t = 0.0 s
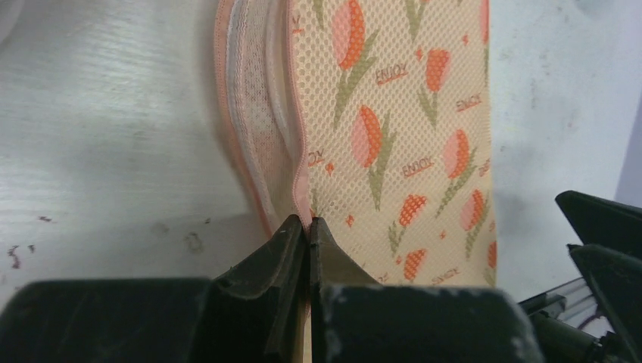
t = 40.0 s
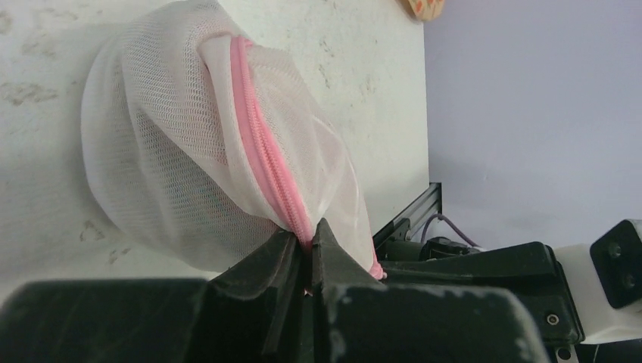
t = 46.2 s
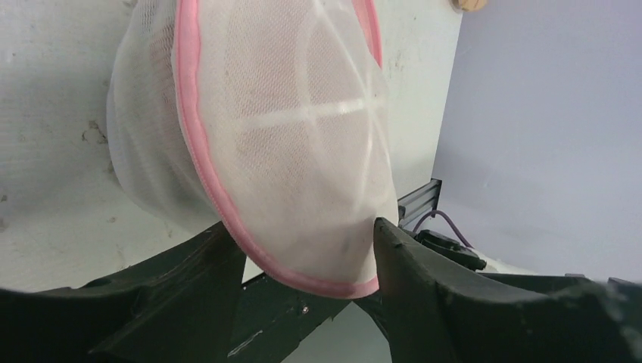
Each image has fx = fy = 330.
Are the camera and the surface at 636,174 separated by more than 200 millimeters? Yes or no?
Yes.
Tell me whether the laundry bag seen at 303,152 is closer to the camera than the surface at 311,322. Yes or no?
Yes.
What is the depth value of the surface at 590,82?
556 millimeters.
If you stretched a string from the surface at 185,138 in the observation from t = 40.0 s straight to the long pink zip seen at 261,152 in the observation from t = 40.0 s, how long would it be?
31 millimeters.
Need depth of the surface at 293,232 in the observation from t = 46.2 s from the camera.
115 millimeters.
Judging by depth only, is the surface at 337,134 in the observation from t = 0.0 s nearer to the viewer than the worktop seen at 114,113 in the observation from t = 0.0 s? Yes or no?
No.
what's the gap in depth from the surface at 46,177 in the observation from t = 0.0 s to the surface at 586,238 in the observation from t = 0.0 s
130 millimeters.
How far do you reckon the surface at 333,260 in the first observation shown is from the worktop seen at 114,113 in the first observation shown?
102 millimeters.
